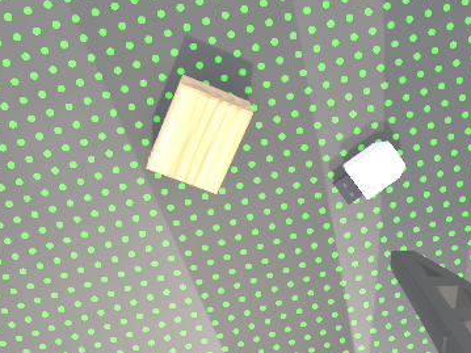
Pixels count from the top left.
Q: Which is nearer the fingertip pads, the plug or the block?
A: block
Q: left or right for the spot at pixel (179, 172)
A: left
Q: Relative to where the hand is now, is the spot at pixel (293, 270) left or right?
A: right
Q: Wrist camera view: which way, up or down, to aim the gripper at the spot at pixel (293, 270)?
A: down
Q: 10 in forward along the gripper axis — would that still leave it short of the spot at pixel (186, 276)? Answer yes or no.
A: no
Q: remaining TCP advance to the spot at pixel (293, 270)? Measure in inches. Roughly is fine. Just the number.
A: 5
Q: The spot at pixel (186, 276): how far above or below the gripper axis, as the wrist camera sees it? Measure in inches. Roughly is fine. Just the number. Use signs: + is up.
A: -3
